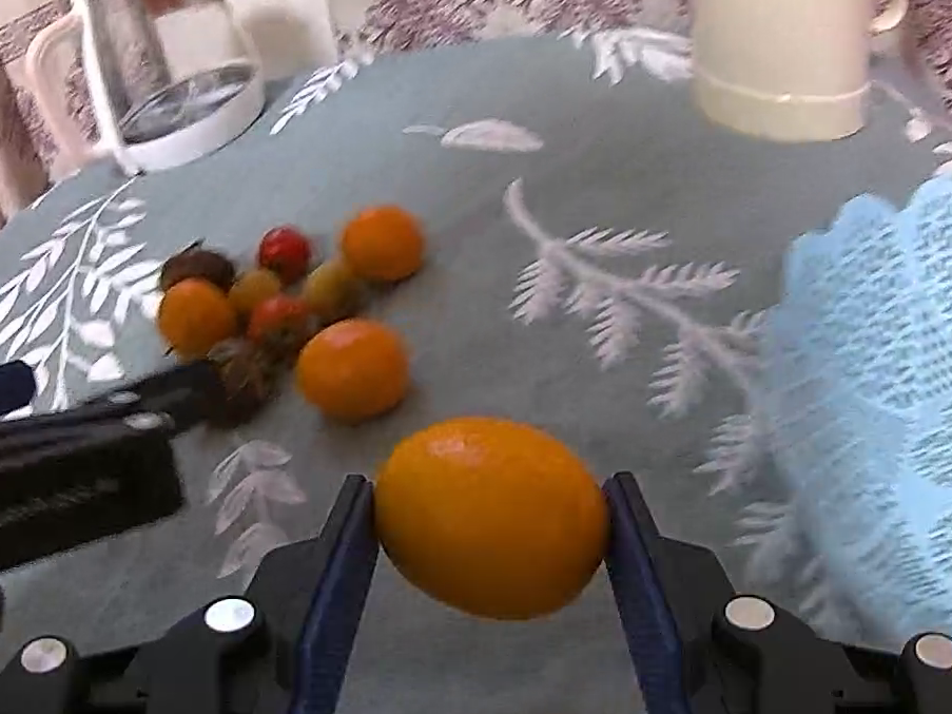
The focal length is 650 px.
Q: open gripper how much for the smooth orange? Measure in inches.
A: Just about 1.6 inches.
